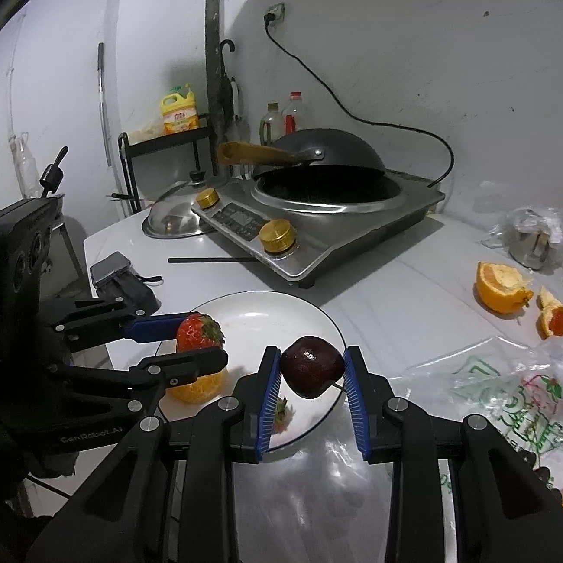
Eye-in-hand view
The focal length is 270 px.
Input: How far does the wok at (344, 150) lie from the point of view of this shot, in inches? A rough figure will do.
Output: About 18 in.
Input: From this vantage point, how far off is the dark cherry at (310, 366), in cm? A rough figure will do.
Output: 11 cm, roughly.
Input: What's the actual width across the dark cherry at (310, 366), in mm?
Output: 27 mm, roughly.
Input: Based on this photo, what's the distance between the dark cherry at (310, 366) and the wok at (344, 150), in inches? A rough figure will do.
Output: My estimate is 18 in.
